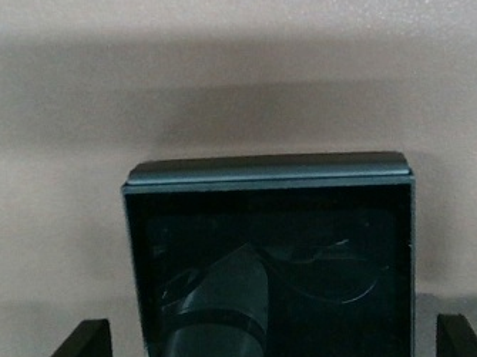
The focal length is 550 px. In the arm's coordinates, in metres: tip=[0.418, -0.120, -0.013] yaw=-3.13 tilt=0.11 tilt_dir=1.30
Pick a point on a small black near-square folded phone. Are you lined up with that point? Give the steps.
Small black near-square folded phone: pixel (272, 303)
Where the gripper would land: (274, 327)
Offset right in the picture ≈ 0.002 m
Offset up in the picture ≈ 0.023 m
Picture right, in the arm's axes = (cos(yaw), sin(yaw)) = (cos(-3.13), sin(-3.13)) = (-1.000, -0.012)
Picture up, in the arm's axes = (-sin(yaw), cos(yaw)) = (0.012, -1.000)
Move = offset right × picture right + offset up × picture up = 0.002 × (-1.000, -0.012) + 0.023 × (0.012, -1.000) = (-0.002, -0.023) m
New position = tip + move = (0.418, -0.120) + (-0.002, -0.023) = (0.416, -0.143) m
Length of the move = √((-0.002)² + (-0.023)²) = 0.023 m
Lined up (within 0.02 m)? 0.023 ≥ 0.02, so no
